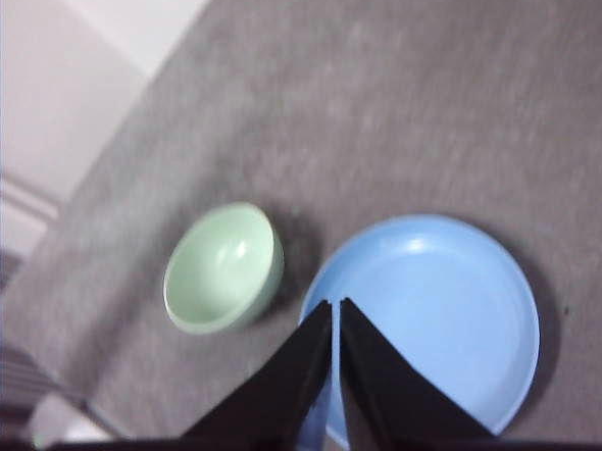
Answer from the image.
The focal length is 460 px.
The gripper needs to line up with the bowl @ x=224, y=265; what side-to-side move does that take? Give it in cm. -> 12.5 cm to the left
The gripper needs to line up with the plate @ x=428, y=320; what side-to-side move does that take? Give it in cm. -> 7.9 cm to the right
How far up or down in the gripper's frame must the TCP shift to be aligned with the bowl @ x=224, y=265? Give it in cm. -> 18.4 cm down
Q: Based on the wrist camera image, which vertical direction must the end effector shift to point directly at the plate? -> down
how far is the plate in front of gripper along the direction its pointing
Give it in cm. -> 22.0 cm
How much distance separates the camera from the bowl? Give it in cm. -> 52.7 cm
